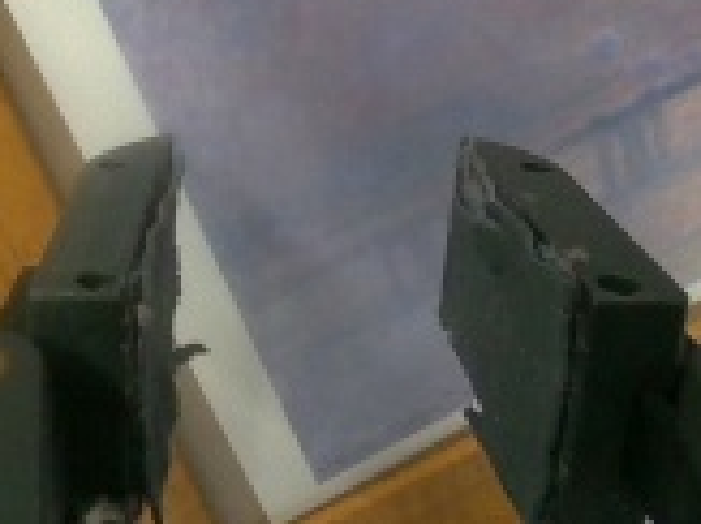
From the lens, the surface at (109, 139) is about 10.4 centimeters away.
The depth at the surface at (458, 483) is 17.8 centimeters.
The distance from the camera to the surface at (195, 204) exceeds that to the surface at (690, 508) by 5.4 centimeters.
